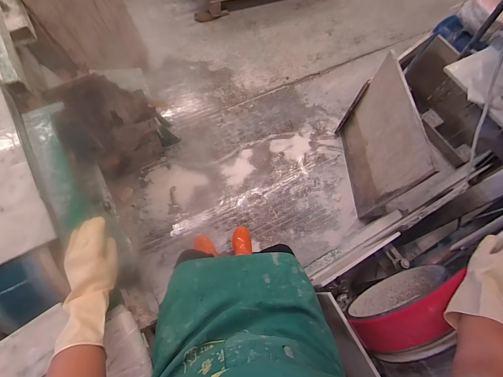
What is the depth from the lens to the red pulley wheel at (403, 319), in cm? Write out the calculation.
Edges: (346, 315), (465, 273)
True size parallel to the image plane ≈ 31.5 cm
Size in pixels = √((465 - 346)² + (315 - 273)²) = 126 px
Focal length ≈ 250 px
Distance = focal length · true size / size in pixels = 250 · 31.5 / 126 = 62.5 cm
